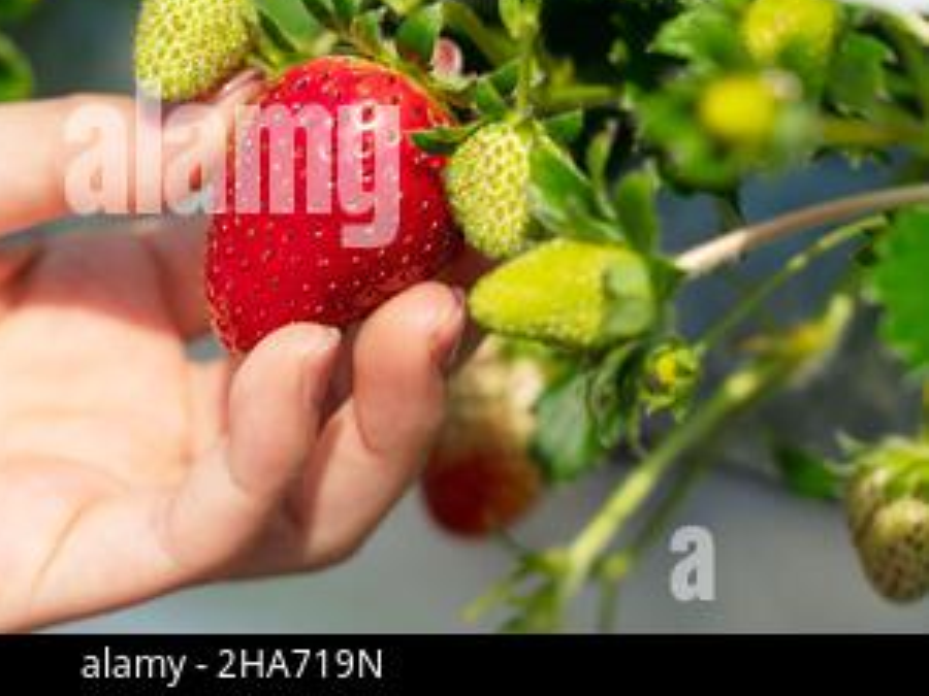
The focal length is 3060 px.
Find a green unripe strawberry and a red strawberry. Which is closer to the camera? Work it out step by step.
Green unripe strawberry: pixel (568, 295), depth ≈ 42.7 cm
Red strawberry: pixel (326, 202), depth ≈ 46.9 cm
Depths: 42.7 < 46.9
Answer: green unripe strawberry
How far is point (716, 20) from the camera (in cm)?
42.7
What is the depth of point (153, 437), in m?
0.571
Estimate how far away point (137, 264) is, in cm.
60.4
